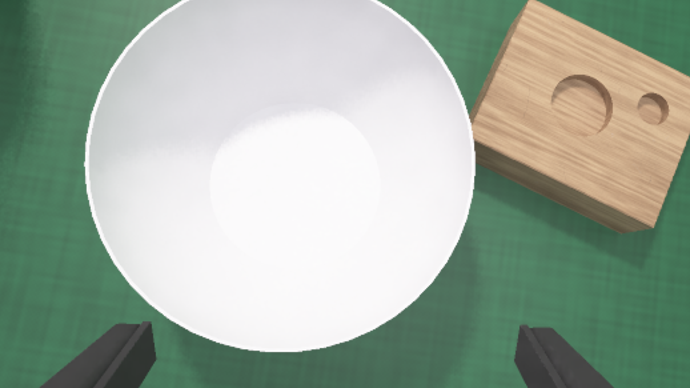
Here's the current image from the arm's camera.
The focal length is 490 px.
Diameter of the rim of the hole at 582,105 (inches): 1 in
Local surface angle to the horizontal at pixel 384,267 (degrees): 56°
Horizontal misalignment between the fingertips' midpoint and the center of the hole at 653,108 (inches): 6 in
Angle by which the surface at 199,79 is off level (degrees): 57°
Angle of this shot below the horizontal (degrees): 79°
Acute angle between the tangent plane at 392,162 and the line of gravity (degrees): 41°
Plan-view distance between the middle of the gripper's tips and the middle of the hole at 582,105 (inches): 5 in
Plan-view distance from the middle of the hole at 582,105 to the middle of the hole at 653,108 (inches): 1 in
